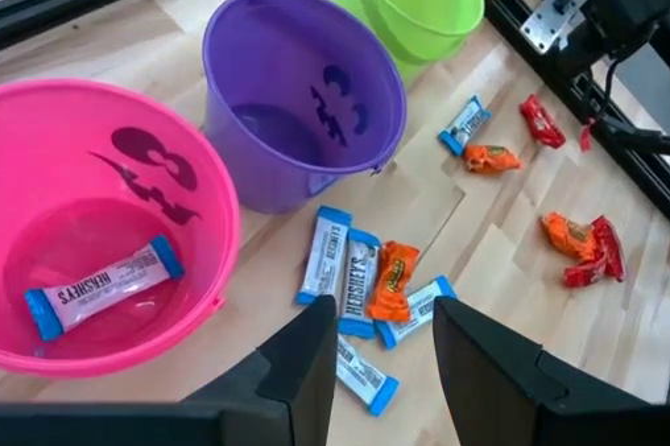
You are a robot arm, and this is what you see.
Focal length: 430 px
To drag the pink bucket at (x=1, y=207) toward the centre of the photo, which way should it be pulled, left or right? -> right
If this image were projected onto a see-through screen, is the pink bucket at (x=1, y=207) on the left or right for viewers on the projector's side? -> left
